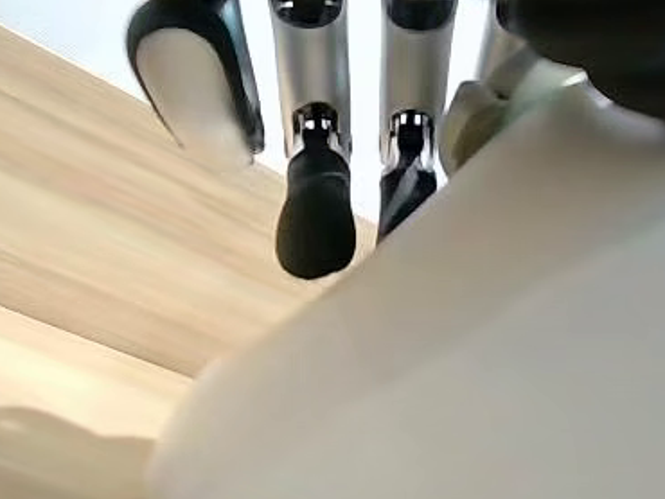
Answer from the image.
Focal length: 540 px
depth at the spot at (x=615, y=228) (mm)	62
measured depth of the spot at (x=532, y=295) (mm)	68
farther-by the spot at (x=139, y=322) vs the spot at (x=581, y=498) (mm)	79
